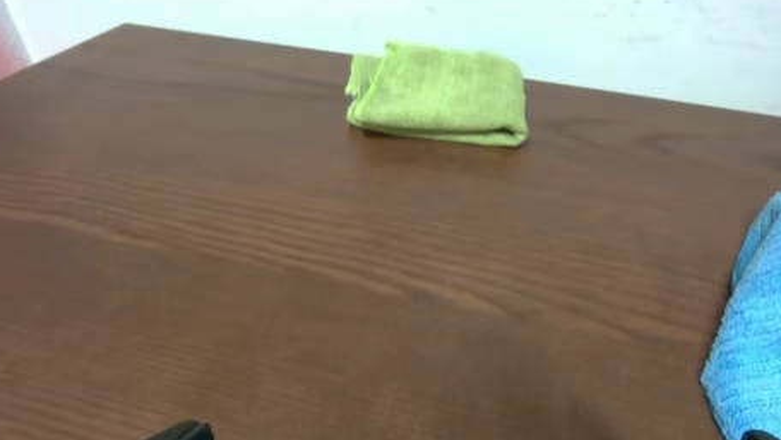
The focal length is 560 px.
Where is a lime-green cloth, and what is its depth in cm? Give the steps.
Pixel: (434, 93)
Edges: (348, 84), (524, 102)
Size in the image = √((524 - 348)² + (102 - 84)²) = 177 px
Actual size ≈ 15.7 cm
Depth = focal length · actual size / size in the image = 560 · 15.7 / 177 = 49.7 cm
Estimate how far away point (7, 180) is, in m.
0.40
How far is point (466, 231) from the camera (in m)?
0.38
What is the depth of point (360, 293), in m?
0.33
